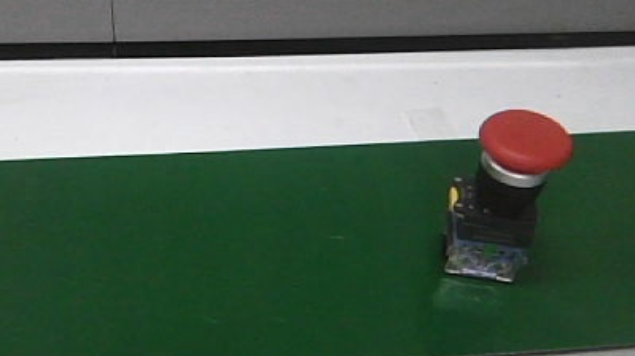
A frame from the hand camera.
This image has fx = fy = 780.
Q: Can you tell me if the red button is narrow enough for a gripper that opens to 0.062 metres?
A: Yes.
Q: Which horizontal direction should the red button be moved so that it is in the centre of the image, not off to one side?
A: left
